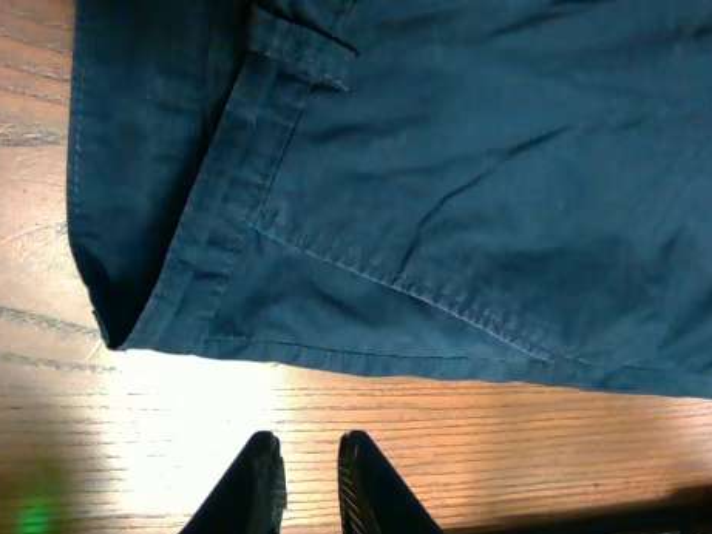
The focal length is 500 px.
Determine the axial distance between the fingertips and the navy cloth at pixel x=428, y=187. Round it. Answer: approx. 11 centimeters
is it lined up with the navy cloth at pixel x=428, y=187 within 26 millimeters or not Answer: nope
